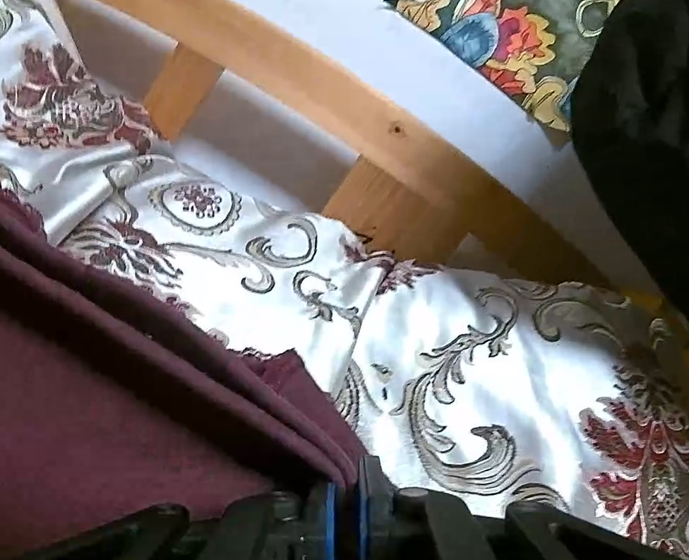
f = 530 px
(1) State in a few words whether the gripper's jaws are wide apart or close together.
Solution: Close together
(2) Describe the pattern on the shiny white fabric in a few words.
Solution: Floral motifs and curling scrolls
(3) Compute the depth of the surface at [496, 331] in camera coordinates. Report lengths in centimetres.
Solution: 34.4 centimetres
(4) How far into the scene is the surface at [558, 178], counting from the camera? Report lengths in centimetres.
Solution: 51.7 centimetres
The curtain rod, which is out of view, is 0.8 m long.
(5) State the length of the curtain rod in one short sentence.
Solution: The curtain rod is 0.8 m long.
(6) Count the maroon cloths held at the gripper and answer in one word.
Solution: One
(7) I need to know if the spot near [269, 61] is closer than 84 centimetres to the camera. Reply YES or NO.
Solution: YES
